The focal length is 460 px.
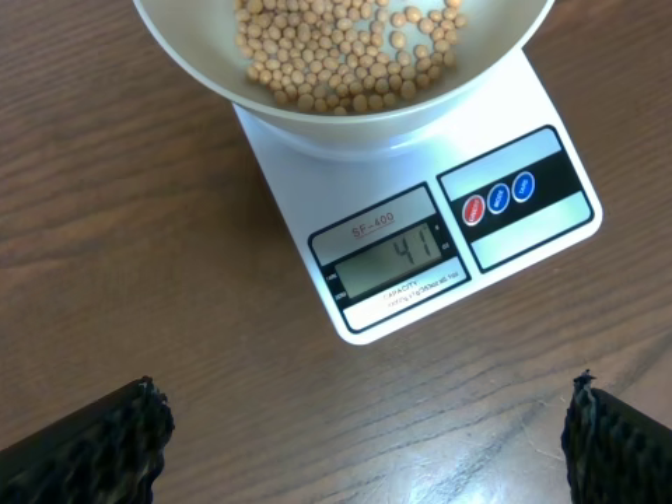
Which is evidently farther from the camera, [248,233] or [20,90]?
[20,90]

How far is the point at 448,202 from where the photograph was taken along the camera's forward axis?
22.9 cm

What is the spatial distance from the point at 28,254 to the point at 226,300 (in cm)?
11.7

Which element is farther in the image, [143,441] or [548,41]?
[548,41]

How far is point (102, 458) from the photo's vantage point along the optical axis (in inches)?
3.28

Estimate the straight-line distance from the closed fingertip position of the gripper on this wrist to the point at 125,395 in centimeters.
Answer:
4.8

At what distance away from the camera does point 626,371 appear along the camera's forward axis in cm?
22.7

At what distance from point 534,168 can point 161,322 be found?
0.215 meters

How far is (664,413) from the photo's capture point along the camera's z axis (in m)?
0.223

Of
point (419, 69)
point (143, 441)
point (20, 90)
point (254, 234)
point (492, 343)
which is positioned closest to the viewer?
point (143, 441)

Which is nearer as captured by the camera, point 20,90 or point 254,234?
point 254,234

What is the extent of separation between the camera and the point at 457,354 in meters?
0.238

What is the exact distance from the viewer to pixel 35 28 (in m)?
0.288

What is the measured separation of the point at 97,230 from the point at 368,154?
6.31 inches

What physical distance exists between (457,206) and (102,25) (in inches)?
9.40

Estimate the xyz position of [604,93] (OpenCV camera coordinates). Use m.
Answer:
(0.154, -0.092, 0.249)

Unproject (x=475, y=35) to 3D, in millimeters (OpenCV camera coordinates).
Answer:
(66, -102, 209)

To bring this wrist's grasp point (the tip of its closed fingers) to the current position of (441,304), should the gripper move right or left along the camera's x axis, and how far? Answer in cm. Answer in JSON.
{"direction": "right", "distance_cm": 4.8}

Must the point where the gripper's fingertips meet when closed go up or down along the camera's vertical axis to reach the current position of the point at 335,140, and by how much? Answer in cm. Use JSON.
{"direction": "up", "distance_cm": 8.0}

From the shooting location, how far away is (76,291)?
263 mm

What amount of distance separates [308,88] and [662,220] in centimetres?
20.3

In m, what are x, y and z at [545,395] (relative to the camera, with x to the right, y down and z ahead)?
(0.110, 0.076, 0.231)

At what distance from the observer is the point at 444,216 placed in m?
0.229

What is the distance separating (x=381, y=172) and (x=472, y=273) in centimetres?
6.9

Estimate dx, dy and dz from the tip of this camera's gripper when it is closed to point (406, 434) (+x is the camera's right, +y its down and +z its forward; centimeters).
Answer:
(3.1, 6.2, 14.1)

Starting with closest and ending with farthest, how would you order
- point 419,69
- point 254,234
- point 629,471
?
1. point 629,471
2. point 419,69
3. point 254,234

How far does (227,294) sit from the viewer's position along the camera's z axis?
25.4 cm
